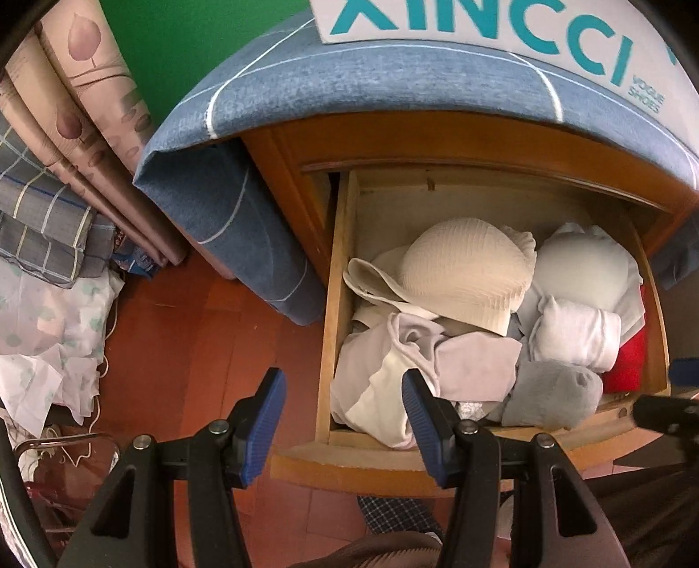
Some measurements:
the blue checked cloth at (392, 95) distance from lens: 71mm.
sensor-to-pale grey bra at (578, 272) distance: 189mm.
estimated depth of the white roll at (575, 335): 165mm.
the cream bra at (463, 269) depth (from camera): 183mm.
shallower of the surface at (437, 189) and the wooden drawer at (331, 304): The wooden drawer at (331, 304).
